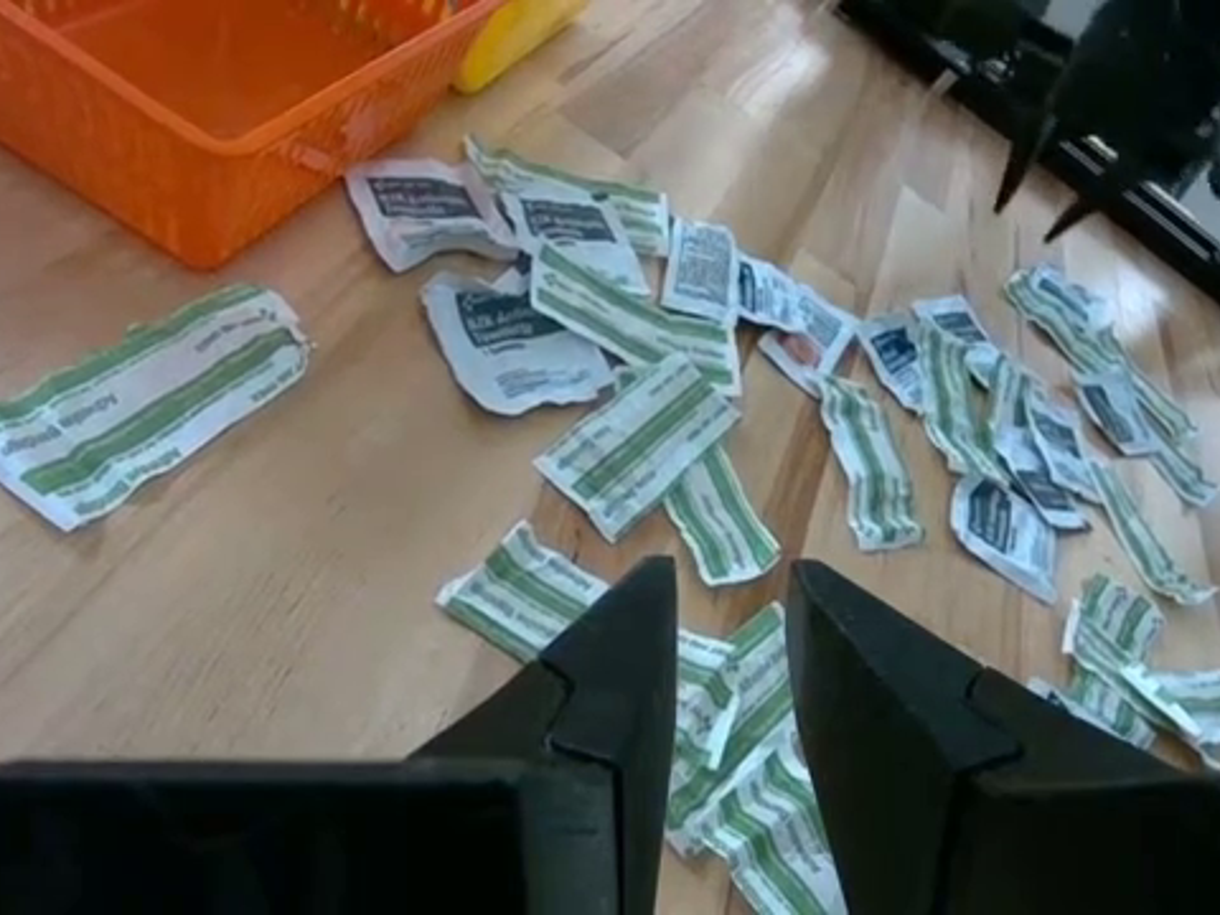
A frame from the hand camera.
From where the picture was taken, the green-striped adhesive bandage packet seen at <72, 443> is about 19.2 cm away.
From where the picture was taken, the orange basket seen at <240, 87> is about 27.9 cm away.
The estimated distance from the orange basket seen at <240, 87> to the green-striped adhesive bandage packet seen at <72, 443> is 15.2 cm.
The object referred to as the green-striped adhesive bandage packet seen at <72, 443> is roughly 8.2 cm long.
